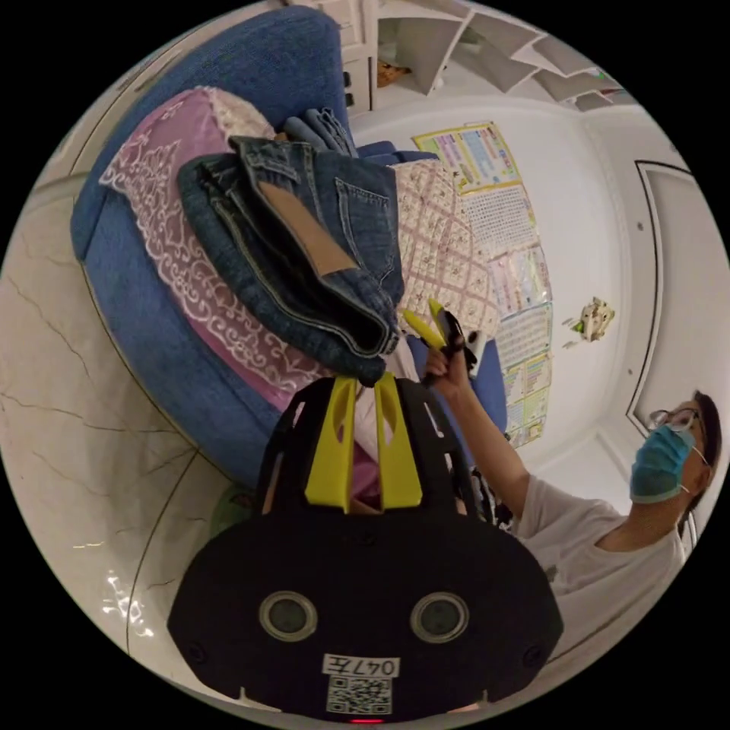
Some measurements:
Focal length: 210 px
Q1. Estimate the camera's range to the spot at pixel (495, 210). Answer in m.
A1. 1.107 m

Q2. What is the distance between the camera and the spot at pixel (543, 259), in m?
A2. 1.249 m

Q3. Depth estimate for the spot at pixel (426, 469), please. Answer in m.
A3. 0.069 m

